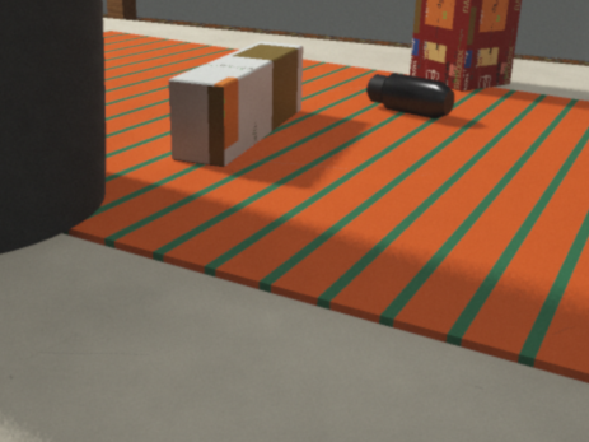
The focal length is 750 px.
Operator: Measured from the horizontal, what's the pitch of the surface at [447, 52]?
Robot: 90°.
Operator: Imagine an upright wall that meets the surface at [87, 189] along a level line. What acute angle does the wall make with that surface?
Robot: 4°.
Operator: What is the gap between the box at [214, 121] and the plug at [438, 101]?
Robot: 1.6 in.
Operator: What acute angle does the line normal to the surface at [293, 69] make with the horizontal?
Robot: 0°.
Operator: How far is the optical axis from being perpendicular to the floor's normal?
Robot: 23°.
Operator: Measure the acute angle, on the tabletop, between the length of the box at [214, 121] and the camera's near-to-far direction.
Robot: 18°.
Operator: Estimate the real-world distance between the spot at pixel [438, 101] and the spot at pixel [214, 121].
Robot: 5.7 in.
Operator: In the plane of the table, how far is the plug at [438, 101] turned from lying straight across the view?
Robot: 37°.
